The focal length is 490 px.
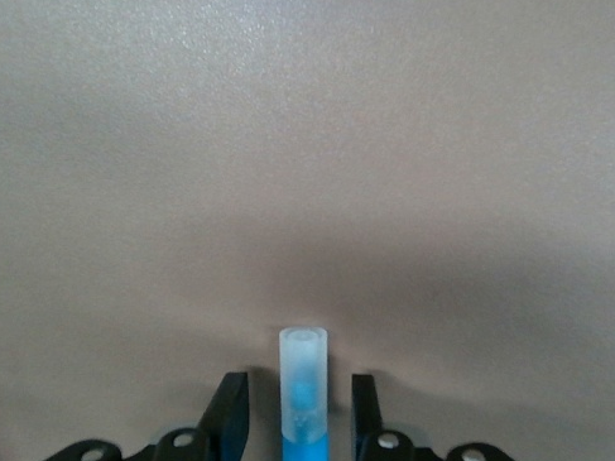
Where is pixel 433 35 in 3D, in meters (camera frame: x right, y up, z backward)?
(0.039, 0.060, -0.147)

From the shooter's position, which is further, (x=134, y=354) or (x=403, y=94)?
(x=134, y=354)

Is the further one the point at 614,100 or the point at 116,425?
the point at 116,425

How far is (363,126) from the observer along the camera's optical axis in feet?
0.502

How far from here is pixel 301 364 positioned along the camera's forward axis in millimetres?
160

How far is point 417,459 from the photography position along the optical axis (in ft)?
0.381

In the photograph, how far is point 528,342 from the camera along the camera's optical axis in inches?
6.27

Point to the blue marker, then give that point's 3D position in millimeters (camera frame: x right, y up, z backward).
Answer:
(303, 428), at (-1, -65, -162)

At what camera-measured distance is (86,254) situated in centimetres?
16.7

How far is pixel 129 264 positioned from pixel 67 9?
0.083 m

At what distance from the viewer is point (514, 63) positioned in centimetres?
14.6

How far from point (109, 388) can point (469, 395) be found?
0.125 metres

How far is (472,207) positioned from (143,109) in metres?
0.110

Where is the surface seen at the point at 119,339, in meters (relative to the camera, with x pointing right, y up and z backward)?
(-0.064, -0.037, -0.171)

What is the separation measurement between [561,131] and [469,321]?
6.7cm

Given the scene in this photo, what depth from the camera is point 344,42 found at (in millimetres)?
150

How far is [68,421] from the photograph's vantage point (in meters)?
0.178
